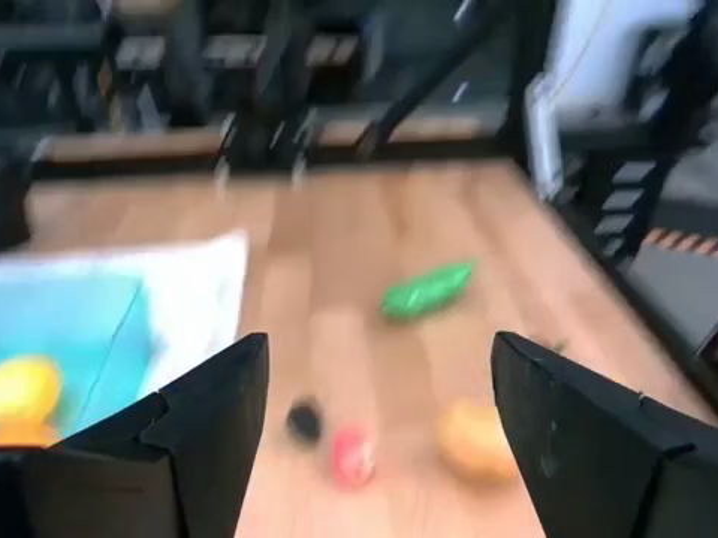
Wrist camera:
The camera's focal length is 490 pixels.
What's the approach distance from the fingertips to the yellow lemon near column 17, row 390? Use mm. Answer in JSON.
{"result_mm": 176}
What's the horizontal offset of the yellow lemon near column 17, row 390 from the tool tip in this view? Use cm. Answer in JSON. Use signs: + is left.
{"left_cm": 22.0}
